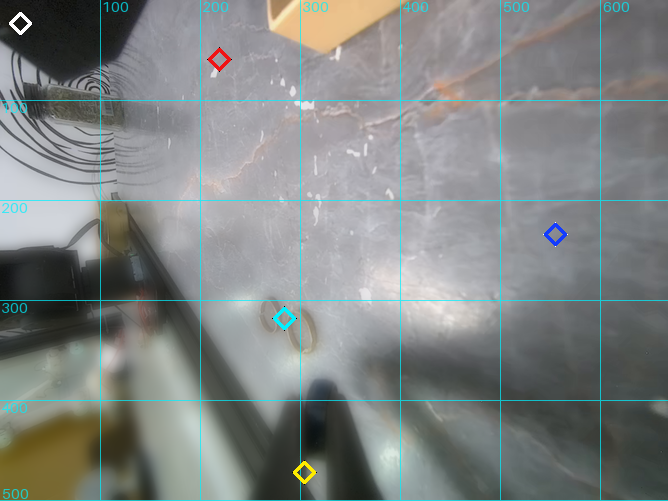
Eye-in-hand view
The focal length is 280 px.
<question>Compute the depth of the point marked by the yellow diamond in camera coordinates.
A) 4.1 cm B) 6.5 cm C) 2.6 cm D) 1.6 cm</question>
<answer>B)</answer>
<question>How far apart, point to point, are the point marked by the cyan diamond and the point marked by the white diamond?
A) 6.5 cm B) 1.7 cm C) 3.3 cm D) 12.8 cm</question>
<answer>D)</answer>
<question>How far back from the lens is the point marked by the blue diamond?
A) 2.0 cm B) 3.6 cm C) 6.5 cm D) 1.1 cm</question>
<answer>C)</answer>
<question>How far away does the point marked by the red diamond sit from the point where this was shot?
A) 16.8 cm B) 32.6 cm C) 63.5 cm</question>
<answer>A)</answer>
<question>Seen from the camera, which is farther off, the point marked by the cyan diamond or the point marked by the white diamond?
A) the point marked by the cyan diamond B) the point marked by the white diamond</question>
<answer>A)</answer>
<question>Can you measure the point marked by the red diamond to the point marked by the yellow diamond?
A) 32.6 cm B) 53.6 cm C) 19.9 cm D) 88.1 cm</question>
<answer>C)</answer>
